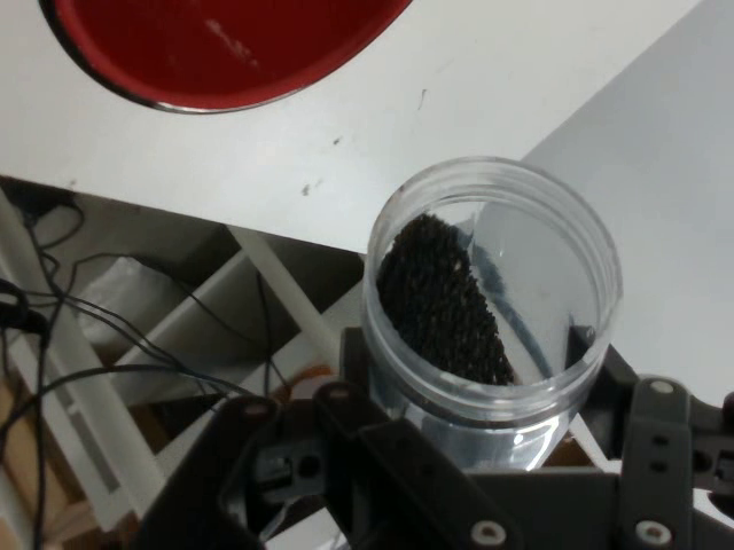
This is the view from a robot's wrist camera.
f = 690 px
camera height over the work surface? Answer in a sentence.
The camera is at 21.9 cm.
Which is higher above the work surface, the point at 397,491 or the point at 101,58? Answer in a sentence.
The point at 397,491 is higher.
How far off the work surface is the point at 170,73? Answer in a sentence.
It's 5.3 cm up.
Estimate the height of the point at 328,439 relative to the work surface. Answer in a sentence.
It's 19.7 cm up.
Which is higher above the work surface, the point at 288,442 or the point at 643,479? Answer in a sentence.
It's the point at 643,479.
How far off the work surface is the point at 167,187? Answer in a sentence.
Its height is 0.0 cm.
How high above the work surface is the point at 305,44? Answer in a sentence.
It's 5.1 cm up.
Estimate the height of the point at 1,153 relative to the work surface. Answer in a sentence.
It's 0.0 cm up.
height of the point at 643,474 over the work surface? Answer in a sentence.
Its height is 23.3 cm.
